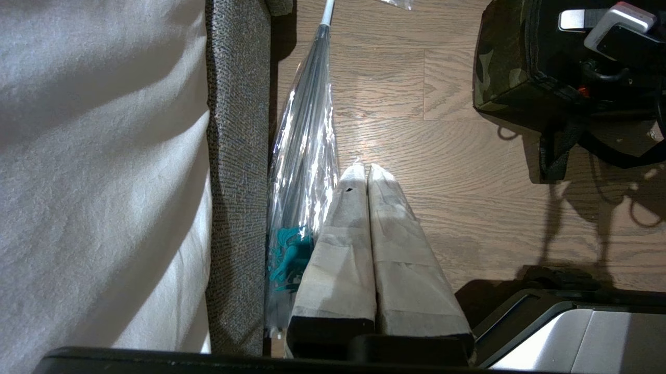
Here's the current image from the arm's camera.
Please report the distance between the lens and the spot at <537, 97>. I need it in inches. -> approximately 18.8 in
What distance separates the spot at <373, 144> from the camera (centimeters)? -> approximately 61.6 cm
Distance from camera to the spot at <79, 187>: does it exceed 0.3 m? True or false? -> false
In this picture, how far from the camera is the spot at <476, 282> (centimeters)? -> approximately 60.5 cm
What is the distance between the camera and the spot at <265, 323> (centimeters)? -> approximately 52.8 cm
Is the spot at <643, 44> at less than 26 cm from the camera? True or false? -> false
